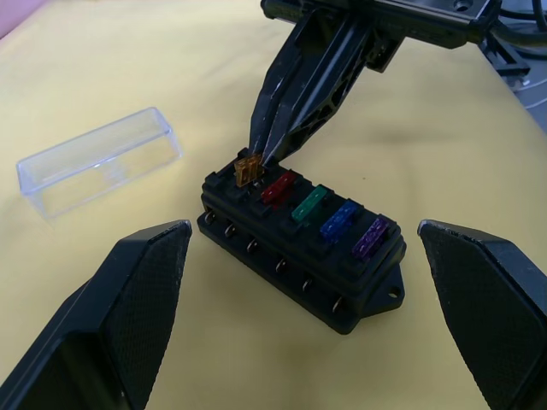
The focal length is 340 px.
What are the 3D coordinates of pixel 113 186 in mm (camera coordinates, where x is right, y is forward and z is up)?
(-106, 223, 10)

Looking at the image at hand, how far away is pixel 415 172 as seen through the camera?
0.670 feet

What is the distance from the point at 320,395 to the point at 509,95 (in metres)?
0.252

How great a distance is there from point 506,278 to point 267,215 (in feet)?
0.347

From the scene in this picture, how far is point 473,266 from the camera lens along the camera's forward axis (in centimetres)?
7.6

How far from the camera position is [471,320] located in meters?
0.076

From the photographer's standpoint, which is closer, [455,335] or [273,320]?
[455,335]

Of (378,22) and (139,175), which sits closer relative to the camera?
(378,22)

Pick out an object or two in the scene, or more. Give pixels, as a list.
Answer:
- clear cover (99, 161)

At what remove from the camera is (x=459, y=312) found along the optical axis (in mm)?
81

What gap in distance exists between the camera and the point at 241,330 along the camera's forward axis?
0.492ft

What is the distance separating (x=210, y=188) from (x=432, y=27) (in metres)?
0.120

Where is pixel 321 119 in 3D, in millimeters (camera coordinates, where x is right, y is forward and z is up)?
(23, 157, 38)

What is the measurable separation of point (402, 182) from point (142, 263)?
0.551 feet

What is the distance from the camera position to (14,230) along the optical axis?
0.206 meters

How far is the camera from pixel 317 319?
15.2 cm

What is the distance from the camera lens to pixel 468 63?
283mm

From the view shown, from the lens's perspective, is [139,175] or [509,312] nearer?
[509,312]
